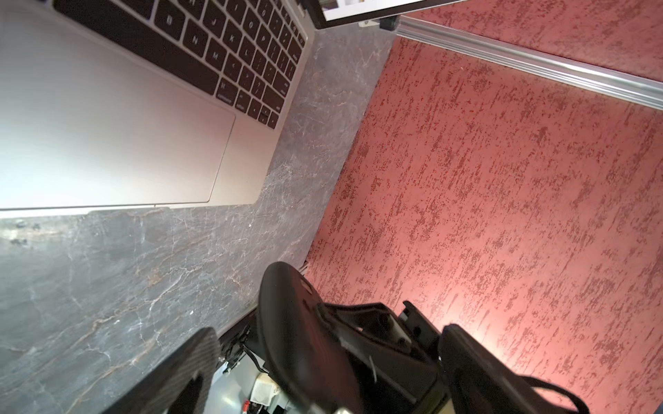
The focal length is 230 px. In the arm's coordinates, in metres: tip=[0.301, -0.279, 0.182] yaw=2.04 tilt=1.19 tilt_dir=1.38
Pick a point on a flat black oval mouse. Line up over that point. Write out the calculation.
Flat black oval mouse: at (298, 341)
Going straight down, the gripper lands at: (73, 180)
Gap right in the picture ≈ -0.007 m, after correcting for the viewing angle (in raw pixels, the point is right of the landing spot)
Gap up in the picture ≈ -0.002 m
Picture right, in the arm's axes = (cos(yaw), sin(yaw)) = (cos(2.04), sin(2.04)) = (-0.452, 0.892)
Picture up, in the arm's axes = (-sin(yaw), cos(yaw)) = (-0.892, -0.452)
Move = gap right · picture right + gap up · picture up = -0.007 · (-0.452, 0.892) + (-0.002) · (-0.892, -0.452) = (0.005, -0.005) m
Target = tip + move = (0.301, -0.279) + (0.005, -0.005) = (0.306, -0.284) m
Length of the move = √(0.005² + (-0.005)²) = 0.007 m
Lined up before moving (within 0.02 m)? 0.007 < 0.02, so yes
